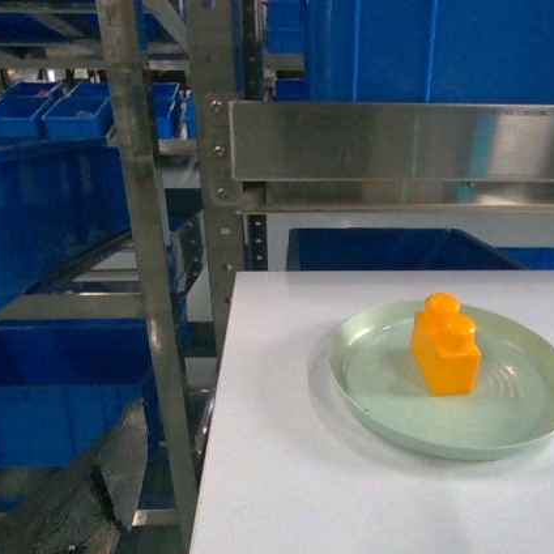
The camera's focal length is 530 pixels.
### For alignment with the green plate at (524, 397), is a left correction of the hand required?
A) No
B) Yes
A

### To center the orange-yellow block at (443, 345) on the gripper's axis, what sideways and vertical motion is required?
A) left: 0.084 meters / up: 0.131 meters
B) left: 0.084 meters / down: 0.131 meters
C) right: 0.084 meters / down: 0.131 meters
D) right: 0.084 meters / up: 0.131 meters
C

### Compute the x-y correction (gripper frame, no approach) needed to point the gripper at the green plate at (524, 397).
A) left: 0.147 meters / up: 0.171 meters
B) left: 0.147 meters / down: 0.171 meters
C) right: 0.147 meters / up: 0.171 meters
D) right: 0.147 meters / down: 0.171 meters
D

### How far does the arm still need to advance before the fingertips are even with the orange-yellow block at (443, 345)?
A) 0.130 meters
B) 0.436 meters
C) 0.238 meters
C

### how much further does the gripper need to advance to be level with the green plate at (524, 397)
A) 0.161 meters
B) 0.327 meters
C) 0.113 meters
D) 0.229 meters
D

